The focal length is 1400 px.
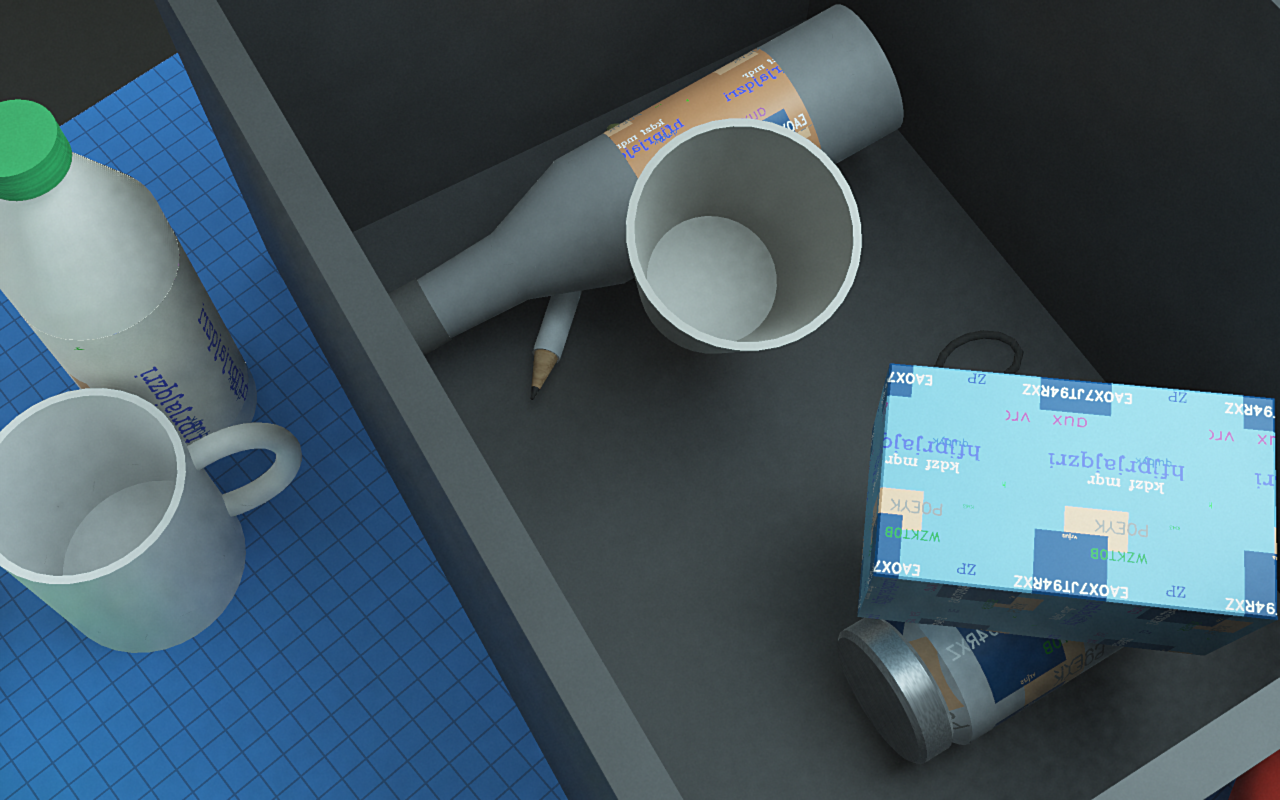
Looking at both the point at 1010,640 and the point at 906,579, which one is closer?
the point at 906,579

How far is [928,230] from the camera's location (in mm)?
644

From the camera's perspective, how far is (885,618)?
50.0 centimetres

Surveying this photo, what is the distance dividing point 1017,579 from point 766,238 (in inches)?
7.80

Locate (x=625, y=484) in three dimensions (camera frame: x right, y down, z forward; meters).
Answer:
(-0.006, 0.035, 0.589)

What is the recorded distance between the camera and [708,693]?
549 millimetres

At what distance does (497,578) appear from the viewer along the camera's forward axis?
0.343 m

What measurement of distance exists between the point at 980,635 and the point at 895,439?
9.5cm

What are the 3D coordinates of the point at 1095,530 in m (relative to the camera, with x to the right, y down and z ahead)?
(0.141, 0.040, 0.434)

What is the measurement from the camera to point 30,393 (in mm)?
613

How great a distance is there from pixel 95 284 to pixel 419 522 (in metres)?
0.154

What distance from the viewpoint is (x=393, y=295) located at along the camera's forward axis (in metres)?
0.586

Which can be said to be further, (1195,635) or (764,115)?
(764,115)

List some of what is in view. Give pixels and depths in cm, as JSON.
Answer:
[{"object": "box", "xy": [1070, 510], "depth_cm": 43.6}, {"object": "bottle", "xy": [597, 180], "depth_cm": 57.3}]

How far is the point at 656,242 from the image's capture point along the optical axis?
0.571 metres

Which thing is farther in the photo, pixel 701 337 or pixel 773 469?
pixel 773 469

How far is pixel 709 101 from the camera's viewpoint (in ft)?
1.903

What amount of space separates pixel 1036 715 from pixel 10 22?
59.61 inches
